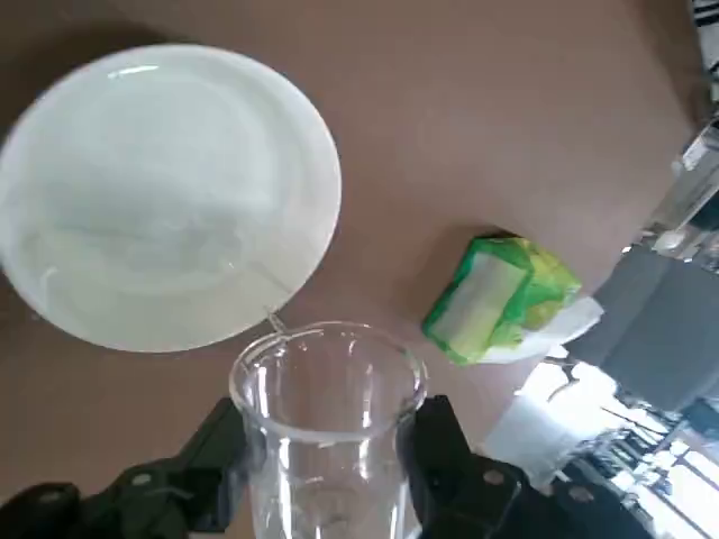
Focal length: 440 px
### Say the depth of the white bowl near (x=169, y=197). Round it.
7in.

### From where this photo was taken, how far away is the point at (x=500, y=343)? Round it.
13in.

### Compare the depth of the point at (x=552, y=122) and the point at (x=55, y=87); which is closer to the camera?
The point at (x=55, y=87).

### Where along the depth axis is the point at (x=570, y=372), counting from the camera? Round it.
57in.

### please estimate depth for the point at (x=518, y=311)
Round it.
13in.

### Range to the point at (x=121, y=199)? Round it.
7in.

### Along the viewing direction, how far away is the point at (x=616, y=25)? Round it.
12in.

